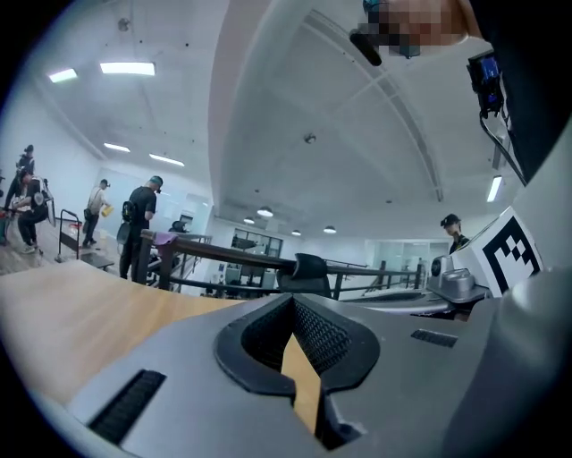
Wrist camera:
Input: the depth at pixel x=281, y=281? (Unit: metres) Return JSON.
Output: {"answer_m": 0.74}
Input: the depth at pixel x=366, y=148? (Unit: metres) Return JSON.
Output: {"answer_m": 2.25}
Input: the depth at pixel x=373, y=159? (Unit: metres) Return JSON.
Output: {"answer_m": 2.44}
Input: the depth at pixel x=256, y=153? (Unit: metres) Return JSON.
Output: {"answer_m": 2.85}
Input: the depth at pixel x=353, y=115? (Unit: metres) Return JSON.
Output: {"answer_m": 1.71}
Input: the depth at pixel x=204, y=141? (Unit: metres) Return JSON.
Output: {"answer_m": 2.90}
